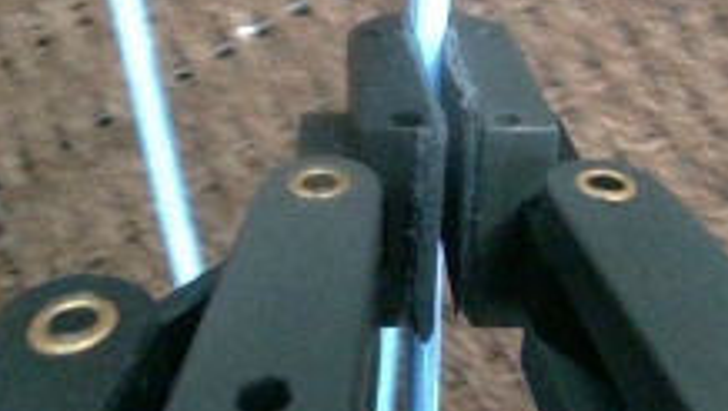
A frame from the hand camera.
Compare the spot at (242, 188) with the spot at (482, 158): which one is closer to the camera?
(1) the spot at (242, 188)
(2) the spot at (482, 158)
2
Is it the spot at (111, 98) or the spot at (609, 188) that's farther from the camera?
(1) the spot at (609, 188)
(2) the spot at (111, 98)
2
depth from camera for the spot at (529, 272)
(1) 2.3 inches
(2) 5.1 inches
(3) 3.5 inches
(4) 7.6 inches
3
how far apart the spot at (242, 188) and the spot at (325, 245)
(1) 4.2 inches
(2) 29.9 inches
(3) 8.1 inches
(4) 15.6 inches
1
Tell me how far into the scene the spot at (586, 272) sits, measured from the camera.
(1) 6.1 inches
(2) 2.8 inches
2
